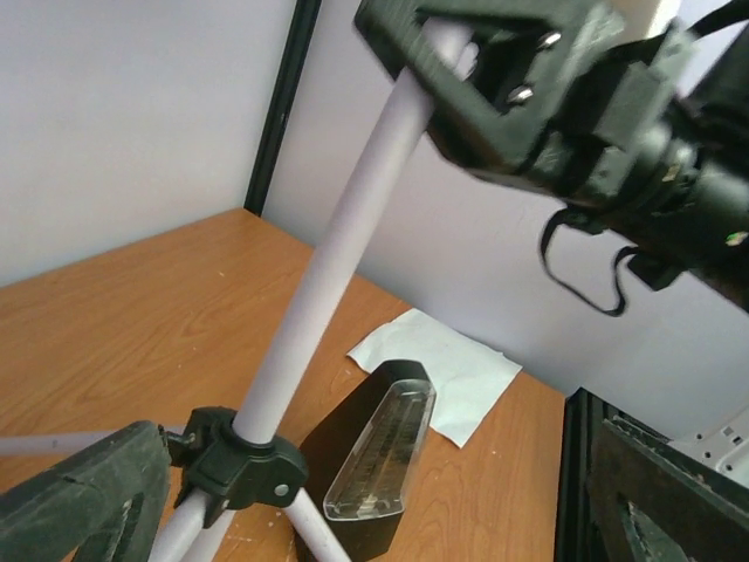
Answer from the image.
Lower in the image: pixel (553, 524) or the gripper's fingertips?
pixel (553, 524)
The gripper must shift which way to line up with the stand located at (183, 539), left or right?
left
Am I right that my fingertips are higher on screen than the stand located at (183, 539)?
yes
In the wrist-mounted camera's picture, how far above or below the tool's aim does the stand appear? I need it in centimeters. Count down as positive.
+8.2
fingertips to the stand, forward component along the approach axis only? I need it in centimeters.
3.8
